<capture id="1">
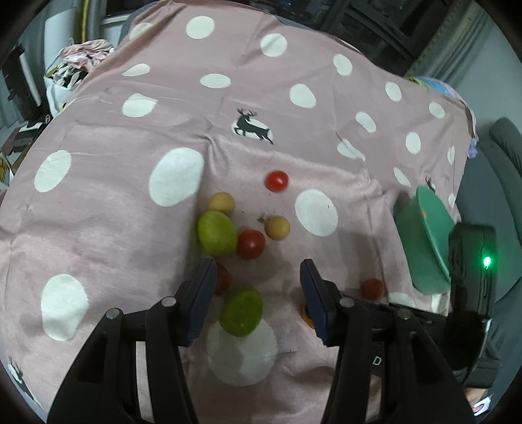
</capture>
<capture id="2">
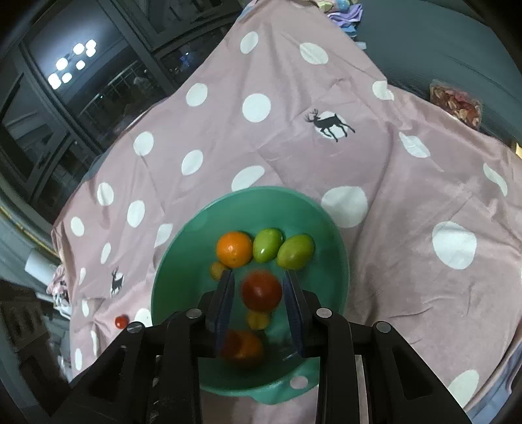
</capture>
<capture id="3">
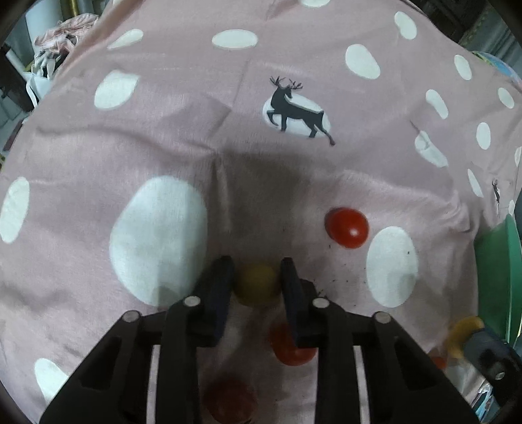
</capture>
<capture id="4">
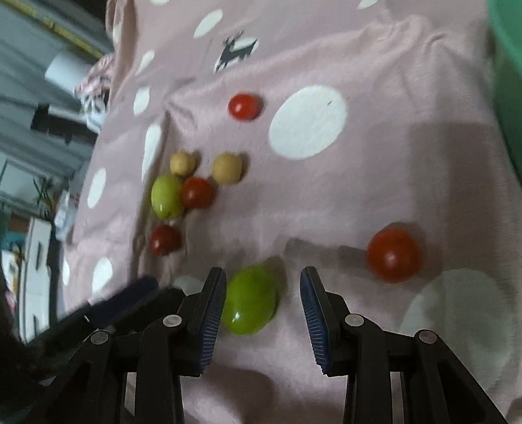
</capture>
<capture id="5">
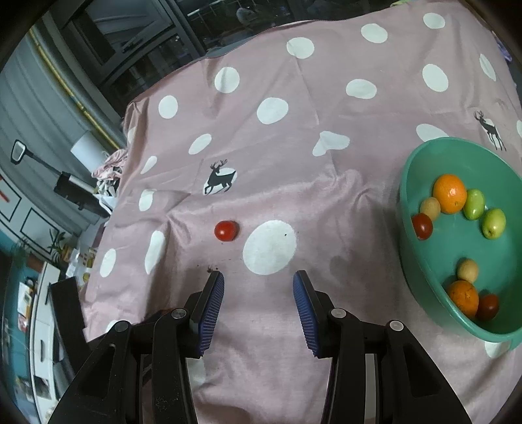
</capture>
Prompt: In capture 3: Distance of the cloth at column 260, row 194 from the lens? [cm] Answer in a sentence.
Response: Along the camera's viewing axis, the cloth at column 260, row 194 is 13.0 cm out.

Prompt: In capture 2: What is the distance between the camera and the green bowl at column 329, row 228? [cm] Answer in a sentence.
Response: The green bowl at column 329, row 228 appears at a camera distance of 15.2 cm.

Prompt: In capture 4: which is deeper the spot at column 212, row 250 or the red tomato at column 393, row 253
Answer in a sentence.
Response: Of the two, the spot at column 212, row 250 and the red tomato at column 393, row 253, the farther is the spot at column 212, row 250.

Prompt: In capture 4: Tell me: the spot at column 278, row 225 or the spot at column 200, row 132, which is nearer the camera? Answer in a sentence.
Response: Between the spot at column 278, row 225 and the spot at column 200, row 132, the one closer to the camera is the spot at column 278, row 225.

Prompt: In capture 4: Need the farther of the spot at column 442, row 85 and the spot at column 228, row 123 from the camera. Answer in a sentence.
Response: Of the spot at column 442, row 85 and the spot at column 228, row 123, the one with the larger depth is the spot at column 228, row 123.

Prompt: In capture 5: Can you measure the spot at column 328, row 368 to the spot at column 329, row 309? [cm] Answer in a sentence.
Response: The actual distance between the spot at column 328, row 368 and the spot at column 329, row 309 is close to 11.1 cm.

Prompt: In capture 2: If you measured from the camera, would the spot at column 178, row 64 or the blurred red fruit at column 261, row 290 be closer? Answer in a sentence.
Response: In the depth comparison of the spot at column 178, row 64 and the blurred red fruit at column 261, row 290, the closer one is the blurred red fruit at column 261, row 290.

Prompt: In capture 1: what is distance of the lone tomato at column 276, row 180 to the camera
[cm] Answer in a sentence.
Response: The lone tomato at column 276, row 180 sits 24.0 cm from the camera.

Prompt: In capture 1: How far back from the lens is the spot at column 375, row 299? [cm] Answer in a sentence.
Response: Seen from the camera, the spot at column 375, row 299 lies at a depth of 19.7 cm.

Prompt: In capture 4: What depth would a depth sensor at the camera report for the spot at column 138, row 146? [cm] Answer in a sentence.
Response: Seen from the camera, the spot at column 138, row 146 lies at a depth of 30.7 cm.

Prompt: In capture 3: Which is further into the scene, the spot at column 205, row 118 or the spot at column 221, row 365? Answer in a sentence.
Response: Of the spot at column 205, row 118 and the spot at column 221, row 365, the one sitting further away is the spot at column 205, row 118.

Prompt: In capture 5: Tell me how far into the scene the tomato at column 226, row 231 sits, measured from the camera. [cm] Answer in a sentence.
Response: The camera sees the tomato at column 226, row 231 at a depth of 25.4 cm.

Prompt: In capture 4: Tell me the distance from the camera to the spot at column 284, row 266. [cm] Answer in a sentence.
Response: The spot at column 284, row 266 sits 16.2 cm from the camera.

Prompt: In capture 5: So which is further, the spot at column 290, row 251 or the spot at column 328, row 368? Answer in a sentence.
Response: Of the two, the spot at column 290, row 251 and the spot at column 328, row 368, the farther is the spot at column 290, row 251.

